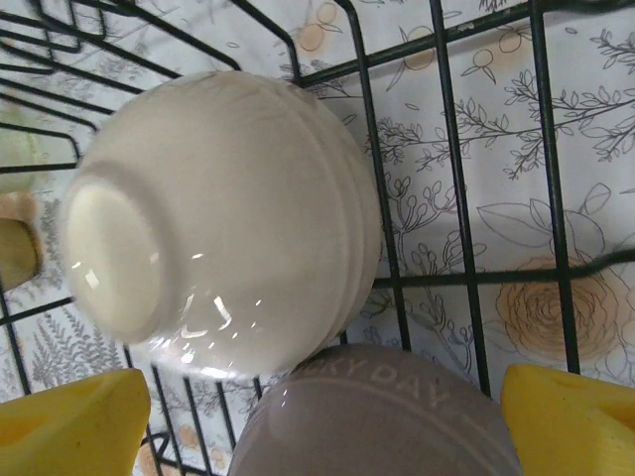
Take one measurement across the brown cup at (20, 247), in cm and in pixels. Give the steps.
Actual size ≈ 5.0 cm
Endpoints: (20, 221), (20, 284)
Size in the image = 284 − 221 = 63 px
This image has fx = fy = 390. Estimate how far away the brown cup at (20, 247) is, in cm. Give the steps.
Distance = focal length × actual size / size in the image = 390 × 5.0 / 63 = 31.0 cm
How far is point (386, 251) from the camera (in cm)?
16.2
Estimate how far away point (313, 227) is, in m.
0.107
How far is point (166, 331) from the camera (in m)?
0.105
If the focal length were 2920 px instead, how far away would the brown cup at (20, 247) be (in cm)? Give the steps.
Distance = focal length × actual size / size in the image = 2920 × 5.0 / 63 = 231.7 cm
